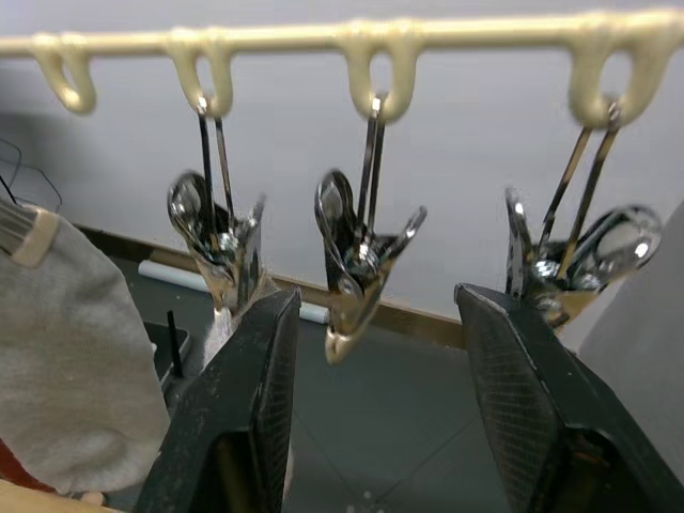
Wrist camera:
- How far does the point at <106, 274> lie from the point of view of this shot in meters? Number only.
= 0.220
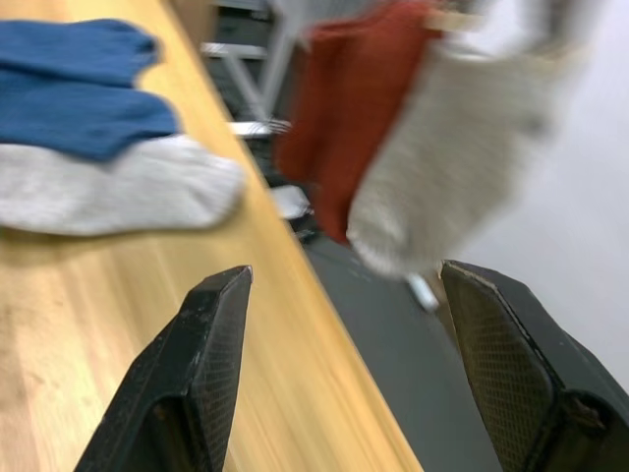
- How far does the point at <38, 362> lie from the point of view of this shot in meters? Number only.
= 0.201
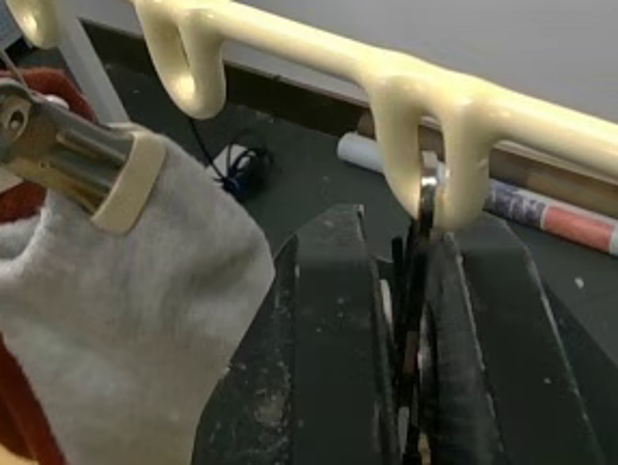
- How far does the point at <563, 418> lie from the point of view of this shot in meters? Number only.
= 0.066
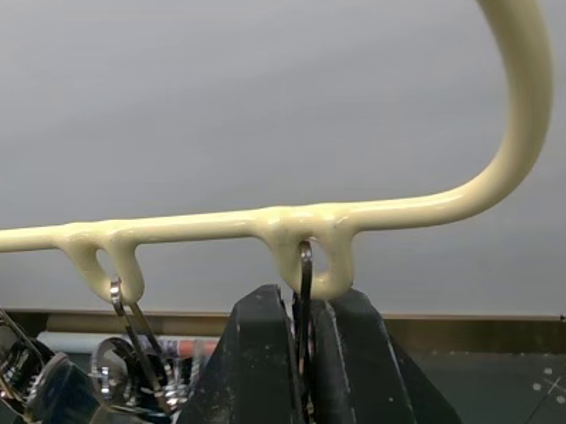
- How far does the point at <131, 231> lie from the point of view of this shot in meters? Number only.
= 0.099
